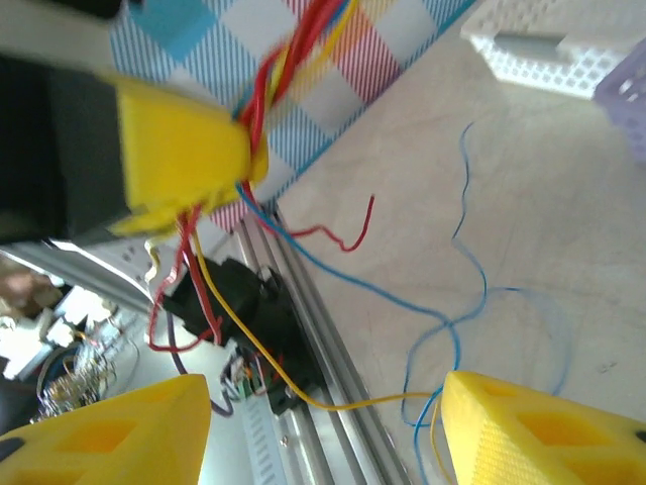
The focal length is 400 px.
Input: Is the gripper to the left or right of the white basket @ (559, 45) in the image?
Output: left
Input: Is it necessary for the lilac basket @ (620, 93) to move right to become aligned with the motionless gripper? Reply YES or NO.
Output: NO
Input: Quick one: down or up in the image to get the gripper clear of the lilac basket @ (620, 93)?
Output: down
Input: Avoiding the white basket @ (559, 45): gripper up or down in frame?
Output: down
